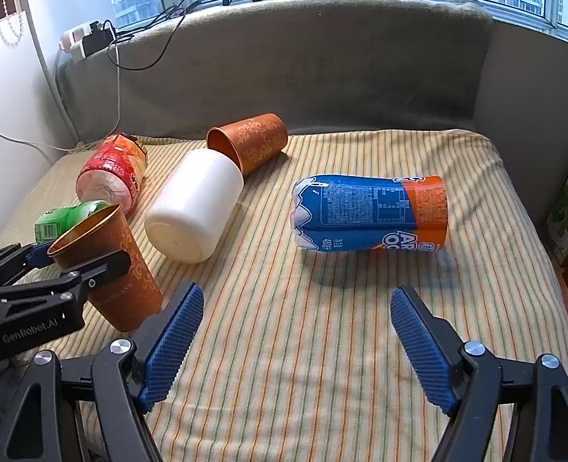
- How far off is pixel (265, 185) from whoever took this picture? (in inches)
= 13.3
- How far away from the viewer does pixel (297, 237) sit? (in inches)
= 9.3
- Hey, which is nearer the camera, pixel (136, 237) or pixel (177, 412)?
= pixel (177, 412)
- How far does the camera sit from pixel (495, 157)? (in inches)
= 12.3
